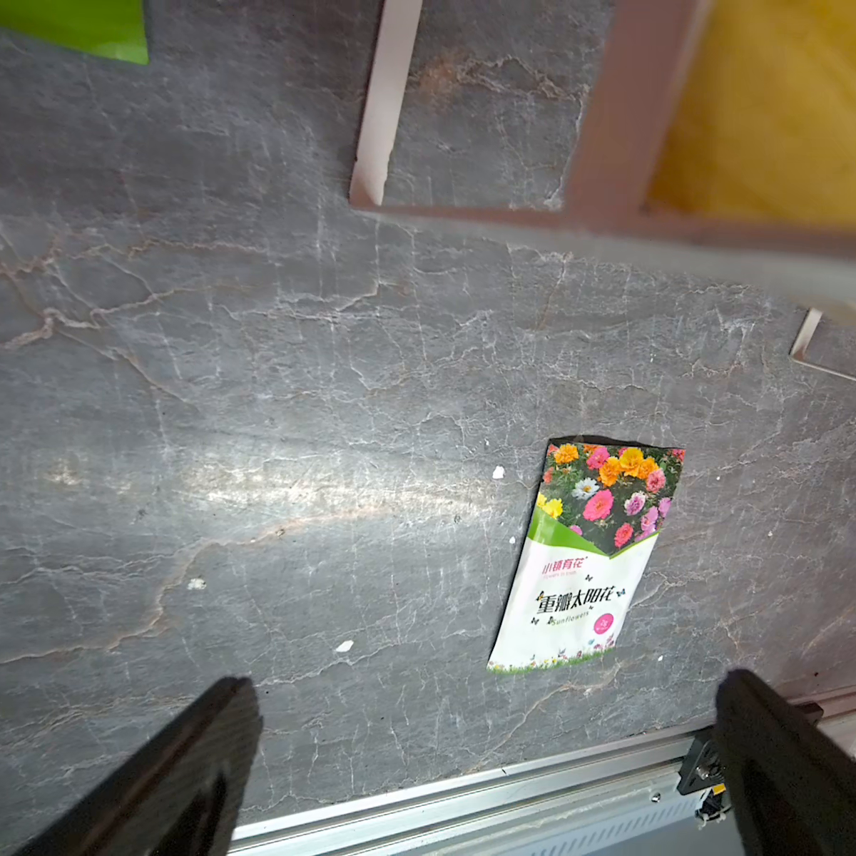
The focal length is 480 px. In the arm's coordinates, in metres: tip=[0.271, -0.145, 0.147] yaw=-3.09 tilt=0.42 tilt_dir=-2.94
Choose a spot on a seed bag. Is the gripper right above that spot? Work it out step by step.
Seed bag: at (606, 488)
Spot straight below the gripper: (357, 428)
Error right in the picture: about 0.133 m
Error up in the picture: about -0.057 m
Picture right, in the arm's axes = (cos(yaw), sin(yaw)) = (cos(-3.09), sin(-3.09)) = (-0.999, -0.052)
Picture up, in the arm's axes = (-sin(yaw), cos(yaw)) = (0.052, -0.999)
Move = error right * picture right + error up * picture up = 0.133 * (-0.999, -0.052) + (-0.057) * (0.052, -0.999) = (-0.136, 0.050) m
Goal = tip + move = (0.271, -0.145) + (-0.136, 0.050) = (0.135, -0.095) m
Length of the move = sqrt((-0.136)^2 + 0.050^2) = 0.145 m
Lined up (within 0.02 m)? 0.145 >= 0.02, so no
